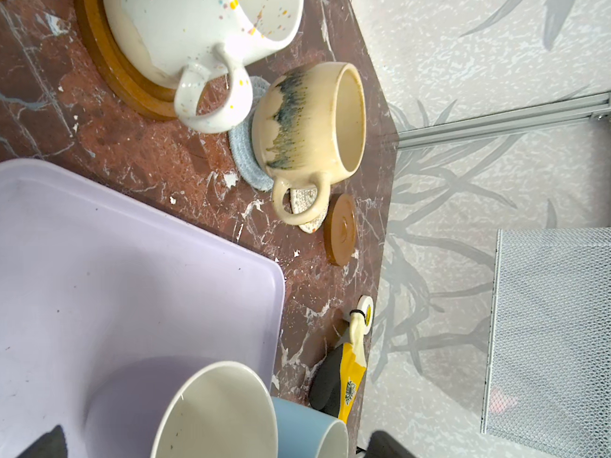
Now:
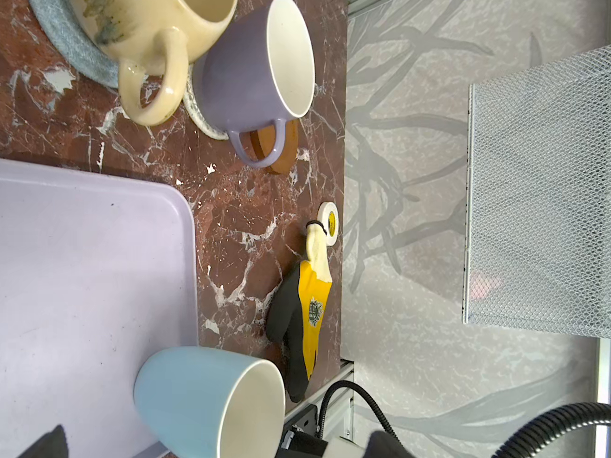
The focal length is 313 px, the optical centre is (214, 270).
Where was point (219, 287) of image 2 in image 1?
[285, 350]
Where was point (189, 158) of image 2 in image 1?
[286, 243]
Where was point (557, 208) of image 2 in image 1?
[569, 346]
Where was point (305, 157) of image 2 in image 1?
[356, 255]
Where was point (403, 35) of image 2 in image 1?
[441, 174]
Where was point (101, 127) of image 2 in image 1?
[243, 213]
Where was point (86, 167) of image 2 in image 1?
[230, 239]
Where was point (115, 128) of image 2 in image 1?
[250, 215]
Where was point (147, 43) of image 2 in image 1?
[305, 175]
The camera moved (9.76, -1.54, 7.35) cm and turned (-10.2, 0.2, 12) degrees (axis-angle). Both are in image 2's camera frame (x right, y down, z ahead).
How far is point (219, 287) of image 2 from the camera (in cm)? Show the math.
Match in image 1: (285, 350)
Lens distortion: small
Without the rotation = (285, 350) rotated by (10.2, -0.2, -12) degrees = (291, 277)
Shift in x = 291 - 219 = 72 px
Pixels from centre = 291 - 214 = 77 px
Depth = (focal length * move right - pixels from centre * move ahead) / shift = (313 * 9.76 - 77 * 7.35) / 72 = (3054.88 - 565.95) / 72 = 2488.93 / 72 = 34.6 cm
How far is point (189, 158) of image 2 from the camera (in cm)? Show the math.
Match in image 1: (286, 243)
Lens distortion: small, but non-square pixels can throw off triangulation
Depth by eye ≈ 31.1 cm
